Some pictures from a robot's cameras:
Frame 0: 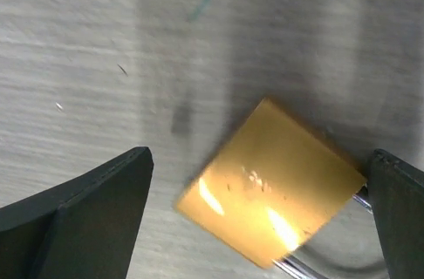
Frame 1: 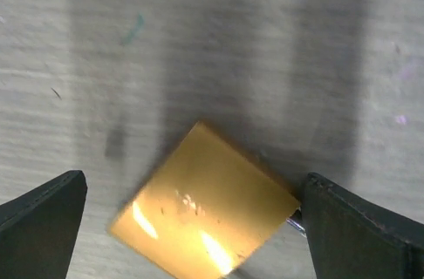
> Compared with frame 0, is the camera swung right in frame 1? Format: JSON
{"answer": "yes"}
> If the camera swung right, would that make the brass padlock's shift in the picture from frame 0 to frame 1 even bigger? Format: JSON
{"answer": "yes"}
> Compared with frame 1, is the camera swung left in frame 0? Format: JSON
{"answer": "yes"}
